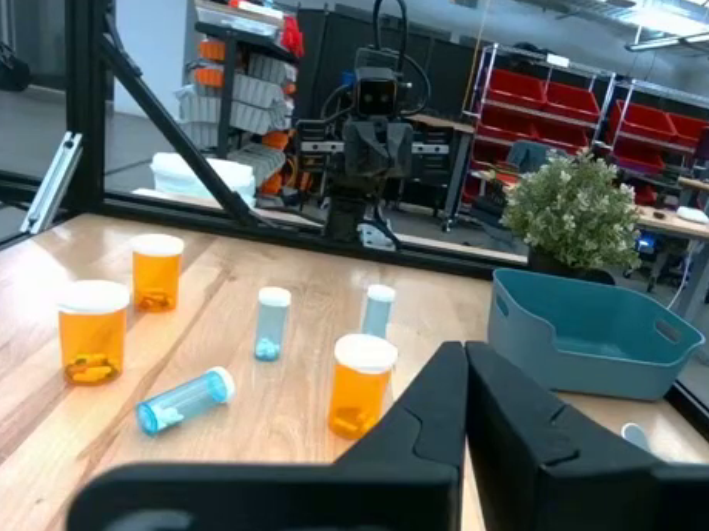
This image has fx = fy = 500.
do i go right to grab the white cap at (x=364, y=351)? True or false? false
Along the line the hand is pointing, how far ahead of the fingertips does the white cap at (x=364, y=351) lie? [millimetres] 217
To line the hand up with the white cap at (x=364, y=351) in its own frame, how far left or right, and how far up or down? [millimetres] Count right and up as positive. [-44, -120]
